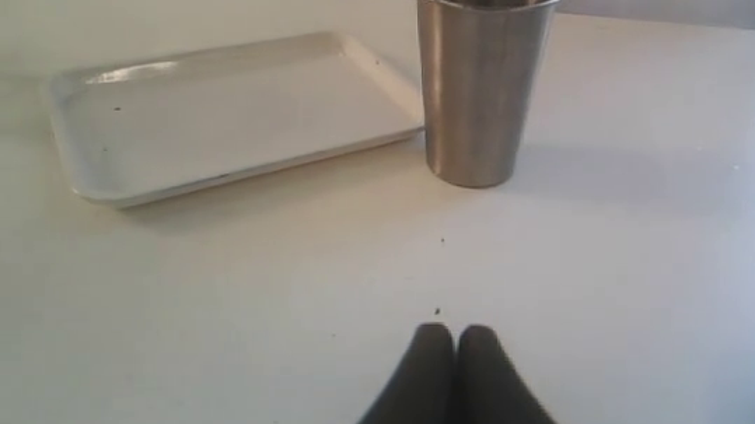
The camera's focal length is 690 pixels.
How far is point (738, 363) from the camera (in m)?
0.34
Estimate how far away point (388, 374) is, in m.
0.33
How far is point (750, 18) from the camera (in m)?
0.72
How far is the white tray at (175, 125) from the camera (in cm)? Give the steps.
Physical span ~ 25.0 cm
Edges: (58, 145), (413, 86)
Span in pixels = sqrt((413 - 58)**2 + (145 - 86)**2) = 360 px
Depth = focal length * physical span / span in pixels = 690 * 25.0 / 360 = 47.9 cm
